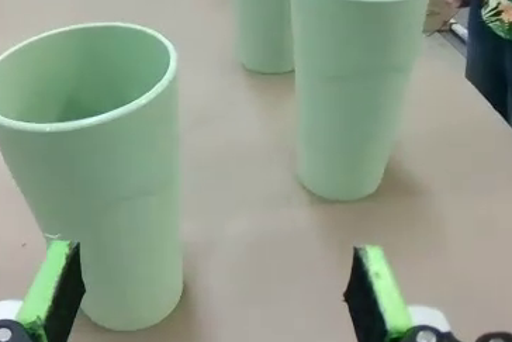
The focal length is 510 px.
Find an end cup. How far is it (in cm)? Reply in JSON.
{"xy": [93, 168], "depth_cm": 19.5}
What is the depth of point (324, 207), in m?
0.35
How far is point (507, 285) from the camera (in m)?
0.27
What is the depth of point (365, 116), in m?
0.30
